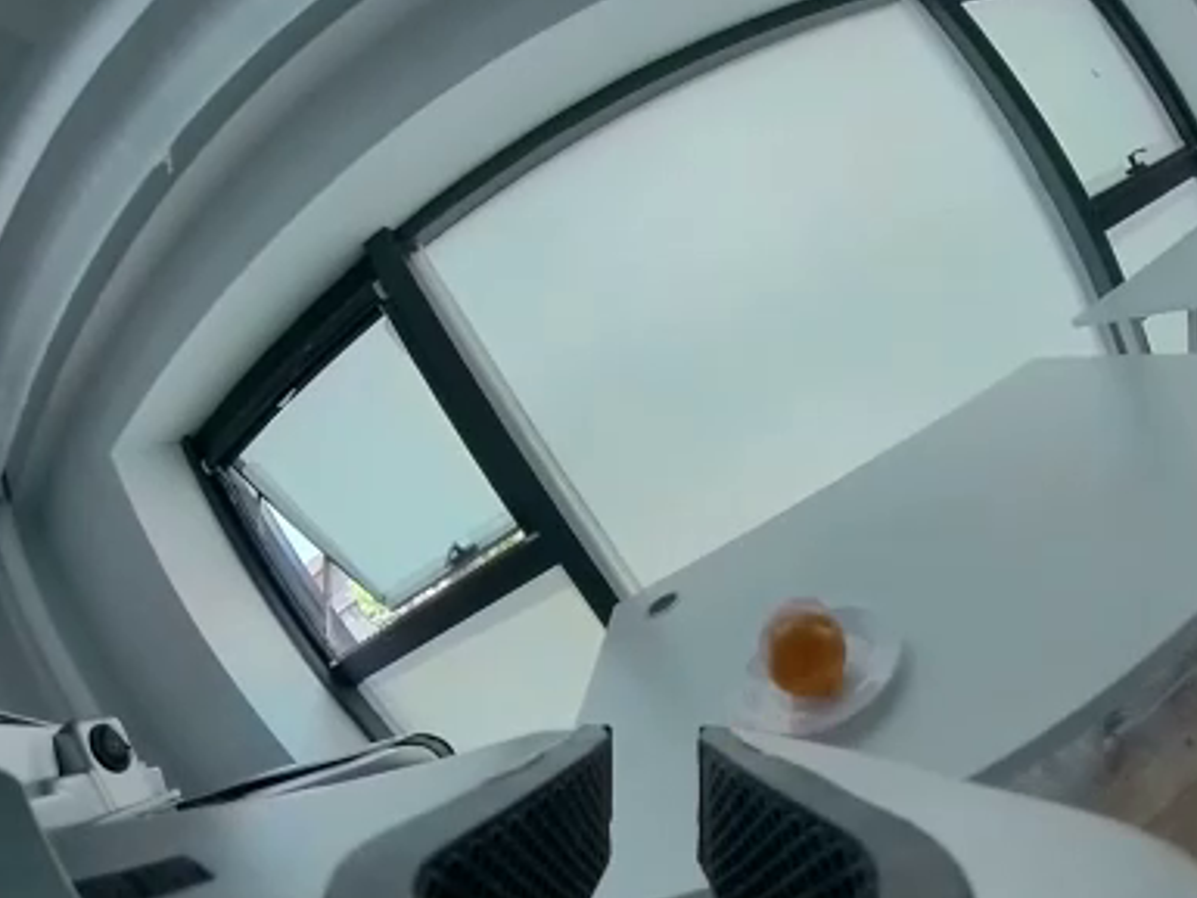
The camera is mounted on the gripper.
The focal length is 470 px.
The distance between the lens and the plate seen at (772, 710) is 35.4 centimetres.
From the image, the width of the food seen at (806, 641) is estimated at 6.0 centimetres.
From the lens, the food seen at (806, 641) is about 33.8 centimetres away.
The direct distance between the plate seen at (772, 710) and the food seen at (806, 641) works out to 6.9 centimetres.
